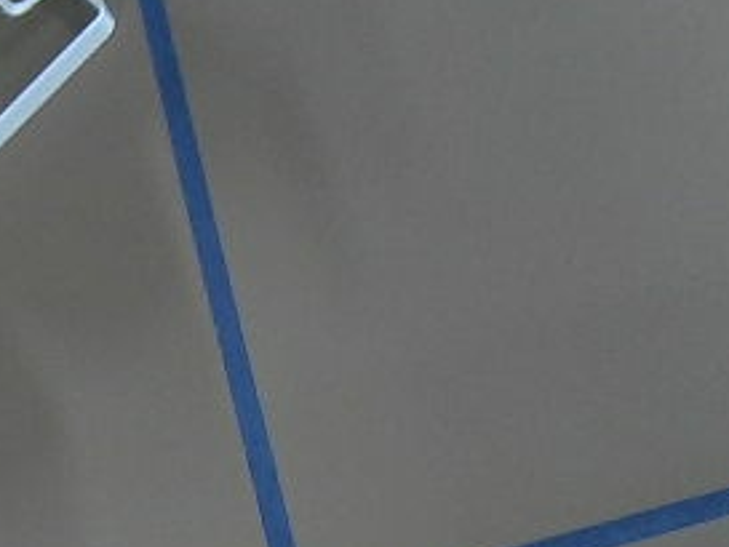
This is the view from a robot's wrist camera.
Q1. Depth of the surface at (586,454) from the viewer? Tell me briefly.
A1. 44.6 cm or so.

Q2. Tell me the distance from the viewpoint to the surface at (412,417). Tell me briefly.
A2. Roughly 45.4 cm from the viewpoint.

Q3. Distance of the surface at (687,316) from camera < 88 cm?
A3. Yes

